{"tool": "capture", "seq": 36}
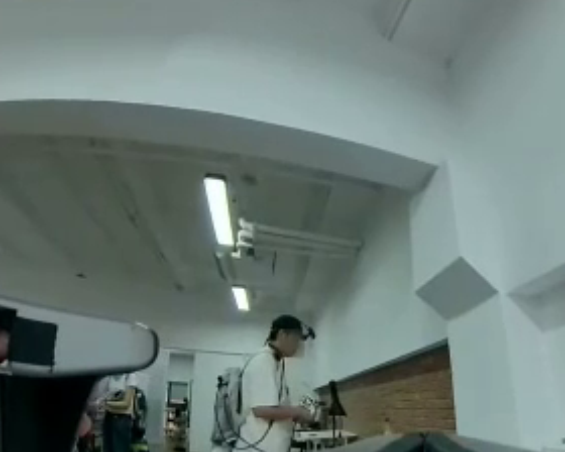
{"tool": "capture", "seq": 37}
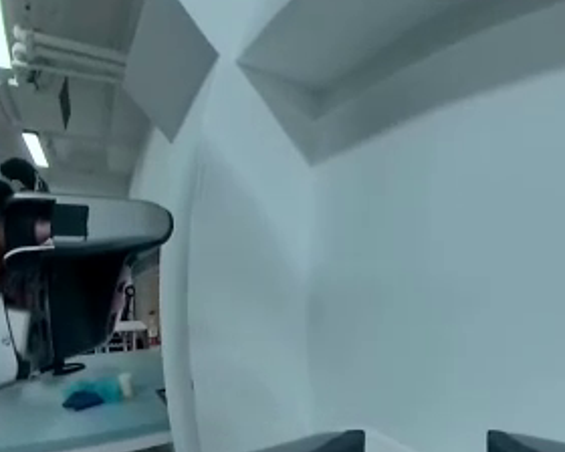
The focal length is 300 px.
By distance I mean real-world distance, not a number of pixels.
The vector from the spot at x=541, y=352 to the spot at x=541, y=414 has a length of six centimetres.
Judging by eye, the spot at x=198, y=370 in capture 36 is five hundred seventy-seven centimetres from the camera.
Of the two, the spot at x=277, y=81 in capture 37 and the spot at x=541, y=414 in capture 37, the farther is the spot at x=277, y=81 in capture 37.
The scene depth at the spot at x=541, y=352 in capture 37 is nineteen centimetres.
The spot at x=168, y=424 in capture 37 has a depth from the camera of seventy-eight centimetres.
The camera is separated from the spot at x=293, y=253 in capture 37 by fifty-five centimetres.
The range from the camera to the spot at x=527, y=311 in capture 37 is twenty-one centimetres.
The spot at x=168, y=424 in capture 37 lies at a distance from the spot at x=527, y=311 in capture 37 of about ninety-one centimetres.
